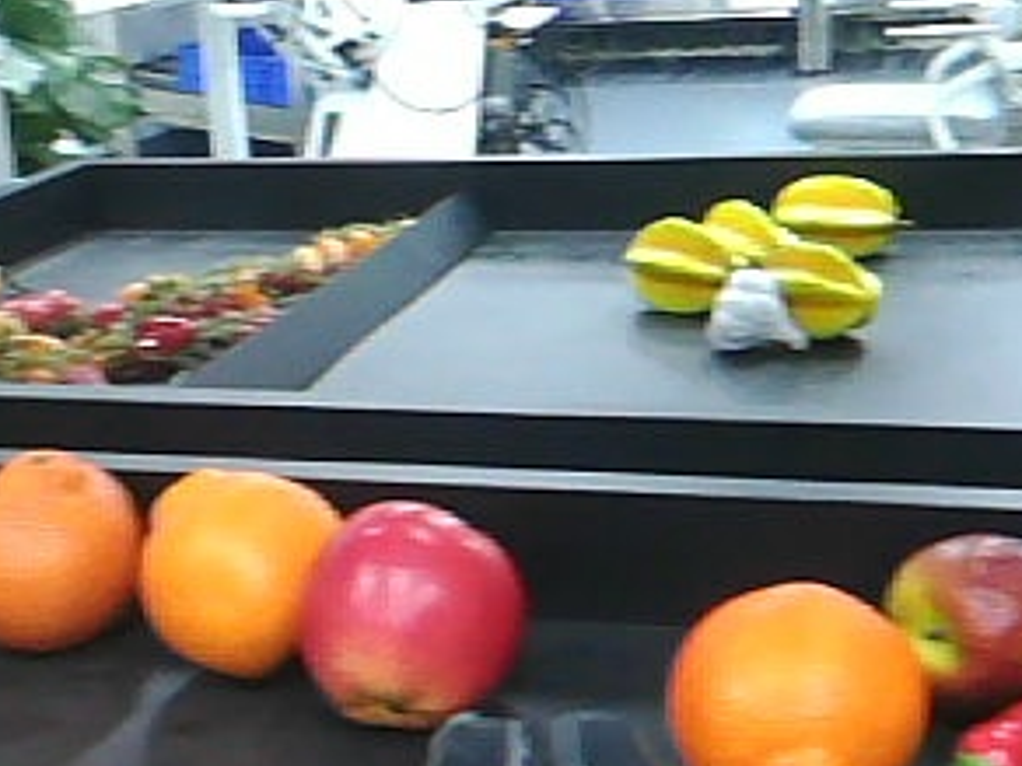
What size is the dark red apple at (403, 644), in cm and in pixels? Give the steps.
Physical span ≈ 9.2 cm
Edges: (375, 721), (453, 514)
Span in pixels = √((453 − 375)² + (721 − 514)²) = 221 px
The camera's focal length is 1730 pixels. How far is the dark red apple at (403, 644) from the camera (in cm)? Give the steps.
Depth = focal length × physical span / span in pixels = 1730 × 9.2 / 221 = 72.0 cm
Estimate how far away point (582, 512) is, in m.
0.817
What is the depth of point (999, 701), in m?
0.701
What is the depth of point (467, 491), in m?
0.829
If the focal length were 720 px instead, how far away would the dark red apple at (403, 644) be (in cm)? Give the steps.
Depth = focal length × physical span / span in pixels = 720 × 9.2 / 221 = 30.0 cm
